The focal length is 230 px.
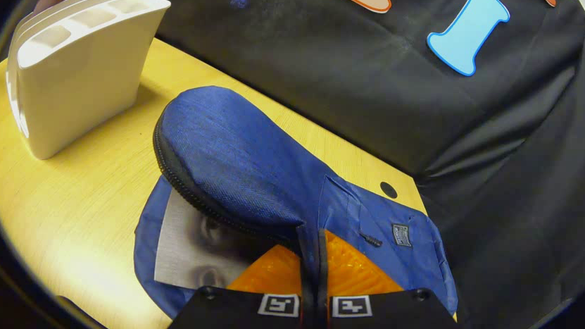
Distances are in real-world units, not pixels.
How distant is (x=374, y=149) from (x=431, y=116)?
19.7 cm

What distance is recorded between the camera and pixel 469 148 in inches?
21.55

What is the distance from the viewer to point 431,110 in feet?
1.66

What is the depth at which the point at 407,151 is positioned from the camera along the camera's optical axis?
1.987 feet

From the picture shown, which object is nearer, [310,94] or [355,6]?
[355,6]

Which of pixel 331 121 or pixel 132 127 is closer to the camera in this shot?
pixel 132 127

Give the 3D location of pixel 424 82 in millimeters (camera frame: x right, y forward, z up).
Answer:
(329, 460, 230)

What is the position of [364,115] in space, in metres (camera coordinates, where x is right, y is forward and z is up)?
(0.187, 0.553, 0.145)

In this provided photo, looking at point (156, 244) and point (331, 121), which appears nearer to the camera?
point (156, 244)

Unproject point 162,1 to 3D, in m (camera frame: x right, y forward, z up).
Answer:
(-0.199, 0.195, 0.248)

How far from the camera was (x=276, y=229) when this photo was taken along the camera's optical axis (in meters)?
0.12

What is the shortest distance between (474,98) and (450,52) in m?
0.17

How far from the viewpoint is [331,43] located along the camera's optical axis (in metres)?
0.45

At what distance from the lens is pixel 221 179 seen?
0.365 feet

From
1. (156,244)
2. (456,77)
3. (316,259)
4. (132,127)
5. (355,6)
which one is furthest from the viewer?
(456,77)

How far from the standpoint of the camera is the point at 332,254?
0.375 feet

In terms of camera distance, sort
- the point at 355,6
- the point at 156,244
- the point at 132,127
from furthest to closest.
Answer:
the point at 355,6 > the point at 132,127 > the point at 156,244

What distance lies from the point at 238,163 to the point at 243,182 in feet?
0.04

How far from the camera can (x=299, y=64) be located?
492 millimetres

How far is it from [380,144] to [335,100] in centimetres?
19.8

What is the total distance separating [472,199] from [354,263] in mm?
825

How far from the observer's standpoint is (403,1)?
0.33 m

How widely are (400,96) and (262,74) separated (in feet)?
1.18
